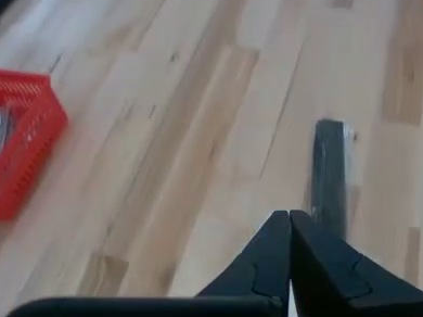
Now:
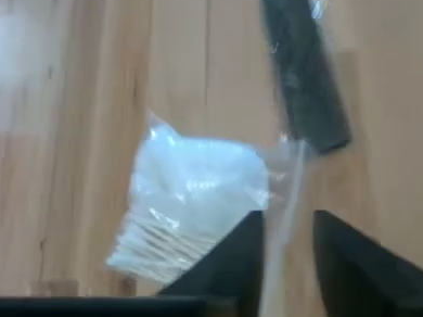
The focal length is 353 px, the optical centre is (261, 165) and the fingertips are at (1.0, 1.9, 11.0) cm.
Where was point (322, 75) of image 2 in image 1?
[338, 195]
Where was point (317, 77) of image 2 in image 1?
[334, 194]
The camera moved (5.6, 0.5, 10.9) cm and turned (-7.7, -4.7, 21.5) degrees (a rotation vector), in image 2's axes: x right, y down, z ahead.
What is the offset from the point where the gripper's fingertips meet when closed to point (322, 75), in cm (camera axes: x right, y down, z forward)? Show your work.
Match in image 1: (338, 195)
Lens distortion: small
Corrected for the turn = (338, 195) rotated by (7.7, 4.7, -21.5) degrees = (366, 112)
Parallax in x = 366 − 322 = 44 px
Pixels from centre = 366 − 261 = 105 px
Depth = (focal length × move right − pixels from centre × move ahead) ÷ parallax = (353 × 5.6 − 105 × 10.9) ÷ 44 = (1976.8 − 1144.5) ÷ 44 = 832.3 ÷ 44 = 18.9 cm
Right of the camera = (x − centre x) × depth ÷ focal length = (322 − 261) × 18.9 ÷ 353 = 3.3 cm
Down from the camera = (y − centre y) × depth ÷ focal length = (75 − 165) × 18.9 ÷ 353 = -4.8 cm
From the fingertips = (right, down, depth) − fingertips = (3.3, -4.8, 18.9) − (1.0, 1.9, 11.0) = (2.3, -6.7, 7.9) cm
Would closing now pinch that exact spot? no
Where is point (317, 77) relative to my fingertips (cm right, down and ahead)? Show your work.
Match in image 1: (334, 194)
Lens distortion: small
Corrected for the turn = (334, 194) rotated by (7.7, 4.7, -21.5) degrees = (361, 113)
Parallax in x = 361 − 317 = 44 px
Pixels from centre = 361 − 261 = 100 px
Depth = (focal length × move right − pixels from centre × move ahead) ÷ parallax = (353 × 5.6 − 100 × 10.9) ÷ 44 = (1976.8 − 1090) ÷ 44 = 886.8 ÷ 44 = 20.2 cm
Right of the camera = (x − centre x) × depth ÷ focal length = (317 − 261) × 20.2 ÷ 353 = 3.2 cm
Down from the camera = (y − centre y) × depth ÷ focal length = (77 − 165) × 20.2 ÷ 353 = -5.0 cm
From the fingertips = (right, down, depth) − fingertips = (3.2, -5.0, 20.2) − (1.0, 1.9, 11.0) = (2.2, -6.9, 9.2) cm
Would closing now pinch that exact spot? no
